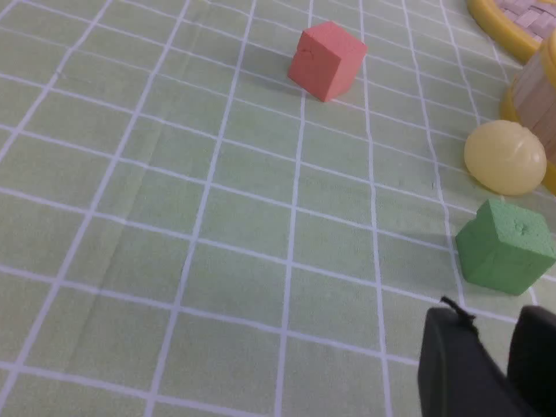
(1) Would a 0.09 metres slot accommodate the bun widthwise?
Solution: yes
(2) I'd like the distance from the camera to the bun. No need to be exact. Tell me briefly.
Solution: The distance between the lens and the bun is 0.34 metres.
